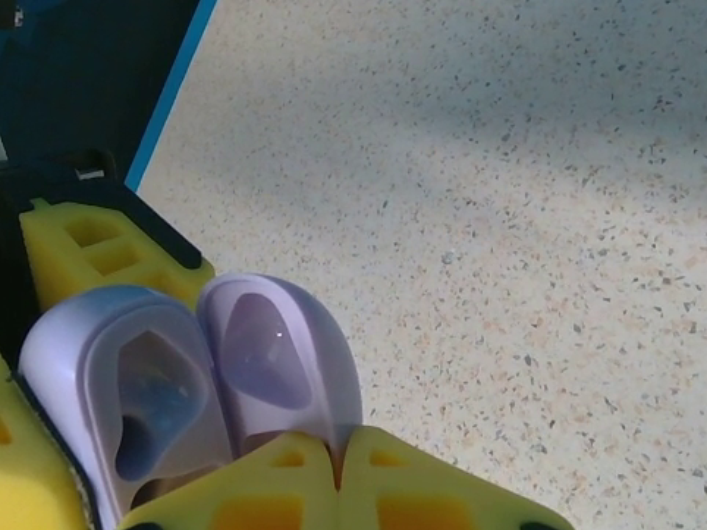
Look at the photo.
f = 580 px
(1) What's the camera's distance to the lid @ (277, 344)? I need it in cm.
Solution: 8.4 centimetres
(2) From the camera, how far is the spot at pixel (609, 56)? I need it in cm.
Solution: 27.6 centimetres
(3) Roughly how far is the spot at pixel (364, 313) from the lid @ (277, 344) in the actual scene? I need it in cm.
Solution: 26.4 centimetres
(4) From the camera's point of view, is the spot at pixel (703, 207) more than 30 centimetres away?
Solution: no
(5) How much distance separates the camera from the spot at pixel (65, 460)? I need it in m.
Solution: 0.075 metres
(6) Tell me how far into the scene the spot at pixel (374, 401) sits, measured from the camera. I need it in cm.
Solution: 32.4 centimetres
